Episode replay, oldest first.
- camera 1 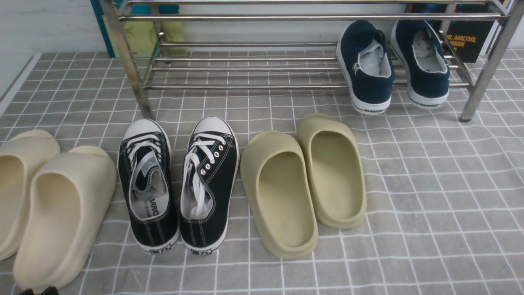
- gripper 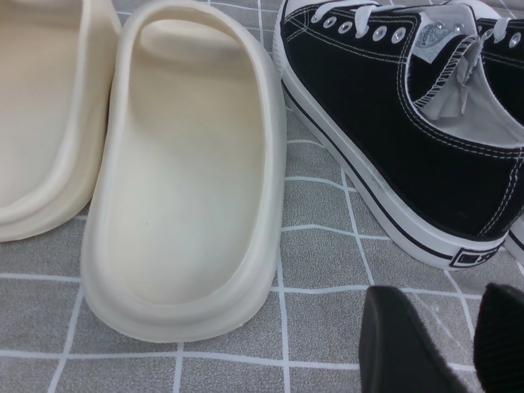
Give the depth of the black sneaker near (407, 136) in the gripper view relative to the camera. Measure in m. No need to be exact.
0.28 meters.

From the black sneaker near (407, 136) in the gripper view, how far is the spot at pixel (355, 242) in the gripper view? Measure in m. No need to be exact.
0.07 meters.

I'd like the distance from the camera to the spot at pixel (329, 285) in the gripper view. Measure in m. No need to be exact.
0.28 meters.

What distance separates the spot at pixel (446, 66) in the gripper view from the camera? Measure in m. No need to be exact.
0.28 meters.

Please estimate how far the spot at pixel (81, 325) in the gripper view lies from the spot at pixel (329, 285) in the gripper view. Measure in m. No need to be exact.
0.13 meters.

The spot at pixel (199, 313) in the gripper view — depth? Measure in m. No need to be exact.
0.22 meters.

